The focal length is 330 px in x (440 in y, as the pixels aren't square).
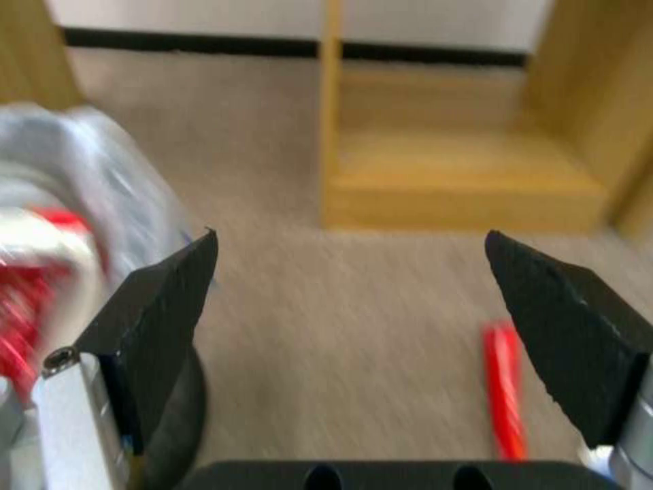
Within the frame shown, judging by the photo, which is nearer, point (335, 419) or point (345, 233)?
point (335, 419)

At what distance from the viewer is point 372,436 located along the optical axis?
0.44 metres

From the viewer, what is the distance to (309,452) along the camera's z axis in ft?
1.42

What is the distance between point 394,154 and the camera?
64.8cm

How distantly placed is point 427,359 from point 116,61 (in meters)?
1.14

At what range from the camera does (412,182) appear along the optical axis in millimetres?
605

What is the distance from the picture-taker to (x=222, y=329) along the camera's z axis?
529 mm

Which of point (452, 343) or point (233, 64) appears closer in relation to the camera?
point (452, 343)

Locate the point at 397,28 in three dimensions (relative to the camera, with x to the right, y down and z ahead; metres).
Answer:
(0.235, -0.532, 1.072)

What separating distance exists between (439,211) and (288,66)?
0.67 meters

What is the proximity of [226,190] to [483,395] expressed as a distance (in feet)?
1.86

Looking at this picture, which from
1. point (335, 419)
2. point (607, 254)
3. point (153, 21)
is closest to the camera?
point (335, 419)

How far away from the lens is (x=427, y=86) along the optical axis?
812mm

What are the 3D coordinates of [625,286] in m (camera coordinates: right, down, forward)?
(0.546, 0.056, 0.590)

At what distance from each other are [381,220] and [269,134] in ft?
1.19

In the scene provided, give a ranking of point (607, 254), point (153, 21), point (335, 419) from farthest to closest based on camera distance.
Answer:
point (153, 21), point (607, 254), point (335, 419)

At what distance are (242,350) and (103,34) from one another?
1025mm

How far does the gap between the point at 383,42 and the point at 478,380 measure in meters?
0.89

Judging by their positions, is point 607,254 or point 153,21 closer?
point 607,254

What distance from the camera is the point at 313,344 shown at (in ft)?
1.71

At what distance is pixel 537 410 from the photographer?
464 millimetres

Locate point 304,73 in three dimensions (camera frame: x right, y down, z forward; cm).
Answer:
(-6.9, -41.3, 104.9)

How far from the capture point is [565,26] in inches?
27.14
